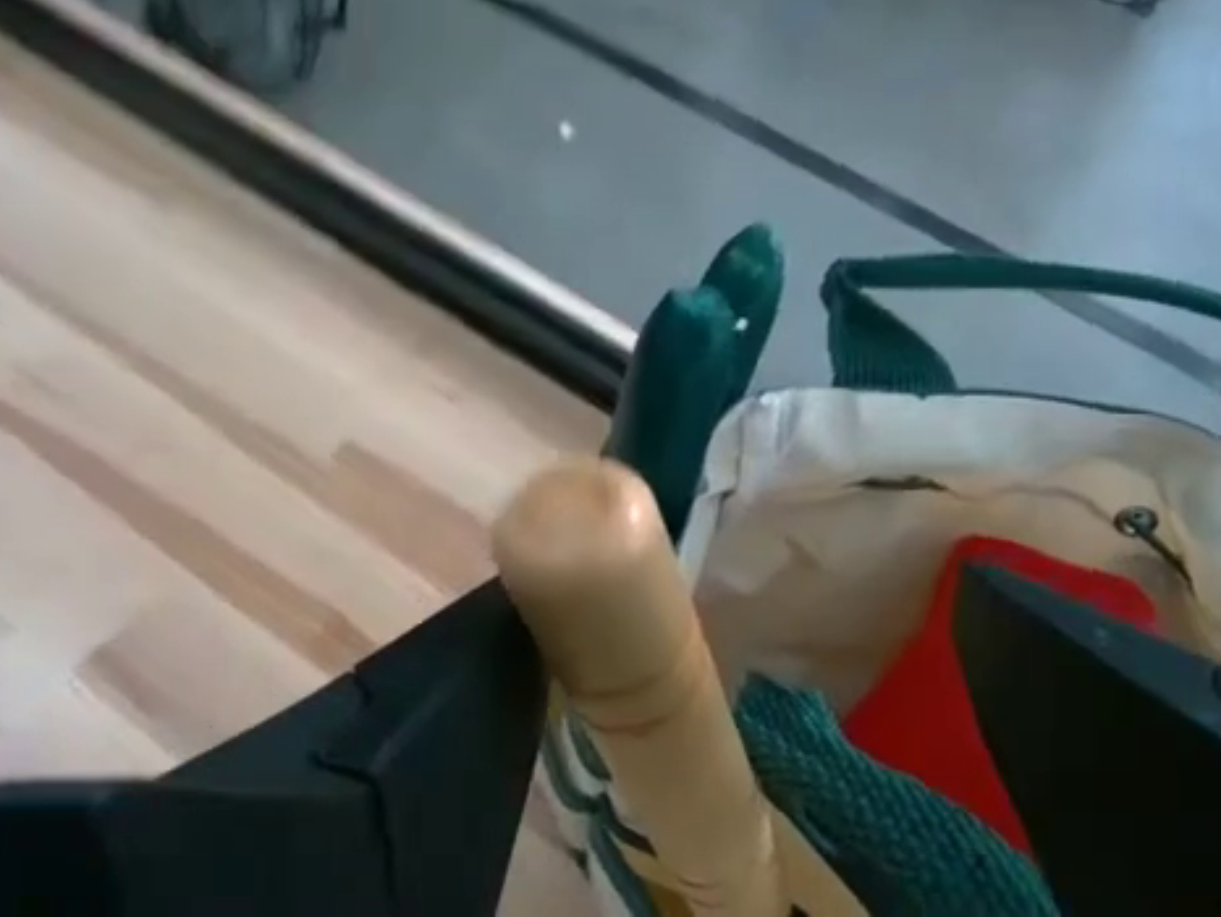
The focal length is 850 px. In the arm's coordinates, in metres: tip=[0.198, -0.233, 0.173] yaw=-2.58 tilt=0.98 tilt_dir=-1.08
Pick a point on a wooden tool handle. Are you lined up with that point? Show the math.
Wooden tool handle: at (588, 567)
Going straight down, the gripper lands at: (654, 854)
Offset right in the picture ≈ -0.023 m
Offset up in the picture ≈ -0.010 m (measured parallel to the ground, though from here the point appears above the landing spot)
Picture right, in the arm's axes = (cos(yaw), sin(yaw)) = (cos(-2.58), sin(-2.58)) = (-0.846, -0.533)
Picture up, in the arm's axes = (-sin(yaw), cos(yaw)) = (0.533, -0.846)
Move = offset right × picture right + offset up × picture up = -0.023 × (-0.846, -0.533) + (-0.010) × (0.533, -0.846) = (0.014, 0.021) m
New position = tip + move = (0.198, -0.233) + (0.014, 0.021) = (0.212, -0.212) m
Length of the move = √(0.014² + 0.021²) = 0.025 m
Lined up (within 0.02 m)? 0.025 ≥ 0.02, so no
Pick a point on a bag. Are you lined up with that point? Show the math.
Bag: at (826, 486)
Going straight down, the gripper lands at: (654, 854)
Offset right in the picture ≈ 0.029 m
Offset up in the picture ≈ 0.062 m
Picture right, in the arm's axes = (cos(yaw), sin(yaw)) = (cos(-2.58), sin(-2.58)) = (-0.846, -0.533)
Picture up, in the arm's axes = (-sin(yaw), cos(yaw)) = (0.533, -0.846)
Move = offset right × picture right + offset up × picture up = 0.029 × (-0.846, -0.533) + 0.062 × (0.533, -0.846) = (0.009, -0.068) m
New position = tip + move = (0.198, -0.233) + (0.009, -0.068) = (0.207, -0.301) m
Length of the move = √(0.009² + (-0.068)²) = 0.069 m
Lined up (within 0.02 m)? 0.069 ≥ 0.02, so no
